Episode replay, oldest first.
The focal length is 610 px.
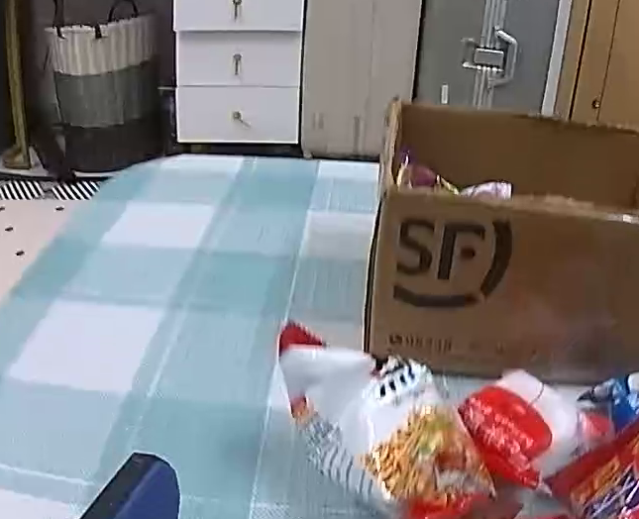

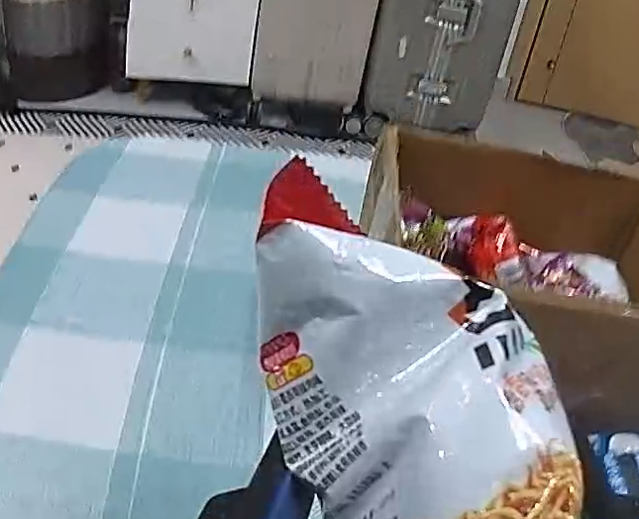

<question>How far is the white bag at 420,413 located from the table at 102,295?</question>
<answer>368 mm</answer>
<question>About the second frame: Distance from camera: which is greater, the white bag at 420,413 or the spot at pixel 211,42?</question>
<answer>The spot at pixel 211,42</answer>
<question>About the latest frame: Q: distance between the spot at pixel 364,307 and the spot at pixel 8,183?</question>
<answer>1817 mm</answer>
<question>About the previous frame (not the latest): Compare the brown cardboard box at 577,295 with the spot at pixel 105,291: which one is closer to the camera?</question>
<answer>The brown cardboard box at 577,295</answer>
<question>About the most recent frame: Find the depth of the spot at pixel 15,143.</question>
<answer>1846 mm</answer>
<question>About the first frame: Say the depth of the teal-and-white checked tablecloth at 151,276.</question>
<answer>480 mm</answer>
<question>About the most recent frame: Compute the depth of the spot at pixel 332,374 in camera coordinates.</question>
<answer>111 mm</answer>
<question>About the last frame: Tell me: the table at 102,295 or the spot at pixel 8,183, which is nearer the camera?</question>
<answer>The table at 102,295</answer>
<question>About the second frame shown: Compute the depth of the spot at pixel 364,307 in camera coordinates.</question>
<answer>115 mm</answer>
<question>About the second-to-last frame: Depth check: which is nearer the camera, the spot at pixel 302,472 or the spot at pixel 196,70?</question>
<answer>The spot at pixel 302,472</answer>
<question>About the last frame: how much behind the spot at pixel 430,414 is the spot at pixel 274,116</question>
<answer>2025 mm</answer>
